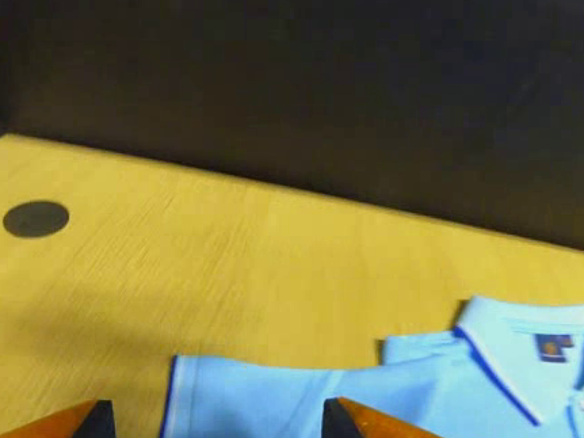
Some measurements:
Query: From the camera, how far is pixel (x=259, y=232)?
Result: approx. 31.6 cm
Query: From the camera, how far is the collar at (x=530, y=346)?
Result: approx. 26.3 cm
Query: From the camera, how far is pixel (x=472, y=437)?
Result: approx. 19.5 cm
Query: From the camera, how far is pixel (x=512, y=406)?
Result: approx. 21.5 cm
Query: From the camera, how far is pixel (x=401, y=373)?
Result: approx. 23.1 cm
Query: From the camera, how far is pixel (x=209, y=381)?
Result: approx. 20.2 cm
